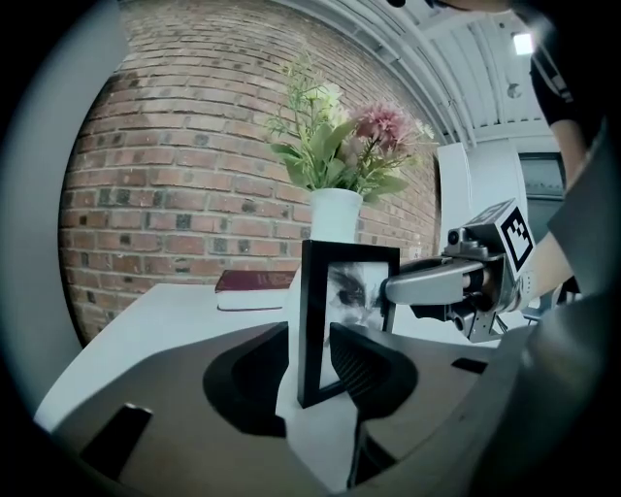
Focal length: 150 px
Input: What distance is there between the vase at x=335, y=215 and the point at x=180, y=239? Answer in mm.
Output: 405
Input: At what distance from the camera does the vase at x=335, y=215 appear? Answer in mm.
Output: 138
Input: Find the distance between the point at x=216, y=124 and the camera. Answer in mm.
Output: 310
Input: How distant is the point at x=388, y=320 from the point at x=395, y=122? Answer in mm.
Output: 194
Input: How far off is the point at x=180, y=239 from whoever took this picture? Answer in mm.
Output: 313
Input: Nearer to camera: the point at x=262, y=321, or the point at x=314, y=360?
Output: point at x=314, y=360
